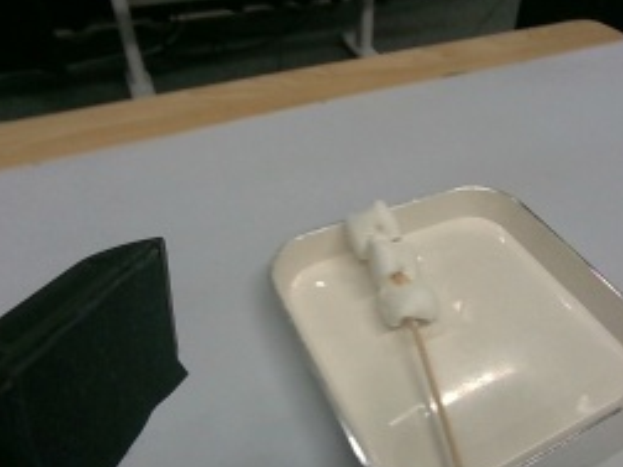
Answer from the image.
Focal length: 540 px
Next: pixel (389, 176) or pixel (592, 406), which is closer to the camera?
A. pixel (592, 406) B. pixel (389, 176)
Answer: A
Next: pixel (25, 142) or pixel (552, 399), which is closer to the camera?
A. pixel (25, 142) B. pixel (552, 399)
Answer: B
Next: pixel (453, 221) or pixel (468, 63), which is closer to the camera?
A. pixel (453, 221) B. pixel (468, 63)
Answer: A
